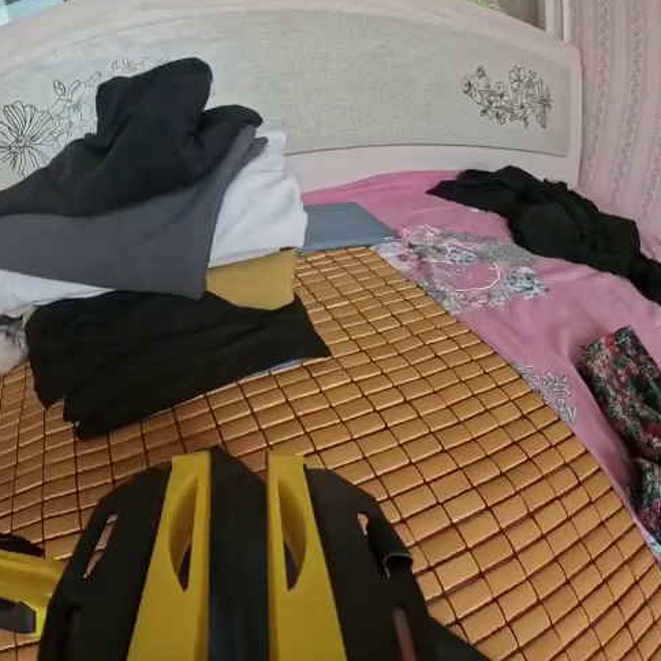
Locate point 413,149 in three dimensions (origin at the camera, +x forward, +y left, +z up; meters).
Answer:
(1.106, -0.254, 0.533)

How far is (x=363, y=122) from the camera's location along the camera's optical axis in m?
1.00

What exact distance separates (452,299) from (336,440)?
14.04 inches

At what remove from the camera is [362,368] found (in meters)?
0.47

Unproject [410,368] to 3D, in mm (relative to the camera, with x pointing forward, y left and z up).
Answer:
(473, -98, -42)

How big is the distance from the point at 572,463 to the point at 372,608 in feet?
1.39

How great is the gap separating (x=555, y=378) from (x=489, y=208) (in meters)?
0.66

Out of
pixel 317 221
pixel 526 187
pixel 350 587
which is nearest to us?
pixel 350 587

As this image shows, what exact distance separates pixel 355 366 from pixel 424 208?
0.65 metres

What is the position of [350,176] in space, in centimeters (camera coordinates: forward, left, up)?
(105.2, -6.6, 42.0)

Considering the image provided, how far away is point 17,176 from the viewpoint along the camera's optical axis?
0.65 m

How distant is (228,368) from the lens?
1.425ft

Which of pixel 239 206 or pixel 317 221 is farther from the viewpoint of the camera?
pixel 317 221

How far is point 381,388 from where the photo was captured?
44.0 cm

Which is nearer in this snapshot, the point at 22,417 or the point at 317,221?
the point at 22,417

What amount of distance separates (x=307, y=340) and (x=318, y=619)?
1.413ft

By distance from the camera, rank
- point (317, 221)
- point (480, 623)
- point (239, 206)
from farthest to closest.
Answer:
point (317, 221) > point (239, 206) > point (480, 623)

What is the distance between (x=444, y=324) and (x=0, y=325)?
0.66 m

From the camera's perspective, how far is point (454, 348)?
1.689ft

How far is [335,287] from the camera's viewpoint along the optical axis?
0.62 meters

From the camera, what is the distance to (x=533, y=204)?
3.280 feet

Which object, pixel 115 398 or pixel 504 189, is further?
pixel 504 189

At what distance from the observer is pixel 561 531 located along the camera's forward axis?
0.31 metres
